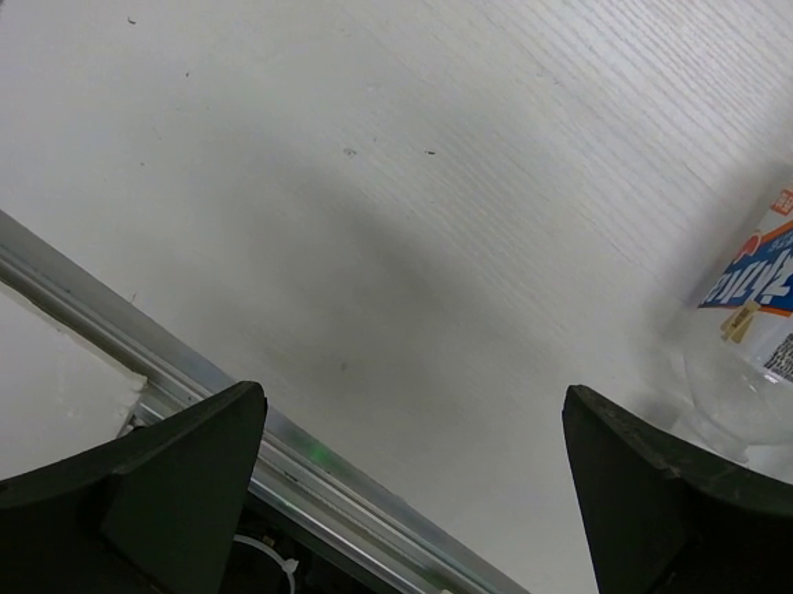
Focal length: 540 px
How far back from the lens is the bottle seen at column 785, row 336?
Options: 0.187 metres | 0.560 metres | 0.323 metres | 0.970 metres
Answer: 0.187 metres
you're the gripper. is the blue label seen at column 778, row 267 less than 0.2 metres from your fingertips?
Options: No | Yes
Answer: Yes
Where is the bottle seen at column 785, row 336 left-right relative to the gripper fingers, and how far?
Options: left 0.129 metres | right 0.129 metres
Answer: right 0.129 metres
